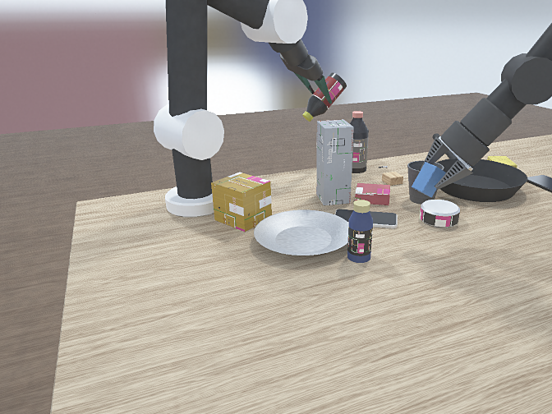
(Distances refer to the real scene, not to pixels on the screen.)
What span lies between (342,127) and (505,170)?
51.7 cm

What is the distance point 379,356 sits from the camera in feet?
1.976

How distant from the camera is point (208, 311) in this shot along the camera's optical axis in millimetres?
712

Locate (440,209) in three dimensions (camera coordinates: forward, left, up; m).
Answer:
(0.949, -0.361, -0.006)

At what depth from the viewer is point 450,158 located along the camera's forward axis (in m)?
1.237

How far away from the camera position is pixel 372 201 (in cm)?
107.0

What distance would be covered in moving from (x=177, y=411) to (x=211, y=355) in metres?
0.096

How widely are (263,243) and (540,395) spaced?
0.516 m

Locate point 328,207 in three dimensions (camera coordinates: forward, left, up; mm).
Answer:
(1065, -129, -1)

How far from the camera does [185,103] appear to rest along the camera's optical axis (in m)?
0.962

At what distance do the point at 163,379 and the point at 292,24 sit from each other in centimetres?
79.6

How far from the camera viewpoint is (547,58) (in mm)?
693

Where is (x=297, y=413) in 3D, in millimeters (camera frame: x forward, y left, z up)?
(525, -26, -245)

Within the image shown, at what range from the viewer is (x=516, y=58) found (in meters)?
0.754

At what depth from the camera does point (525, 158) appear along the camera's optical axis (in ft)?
4.465

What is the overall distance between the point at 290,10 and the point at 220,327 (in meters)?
0.716

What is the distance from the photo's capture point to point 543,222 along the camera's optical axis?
95.5 cm
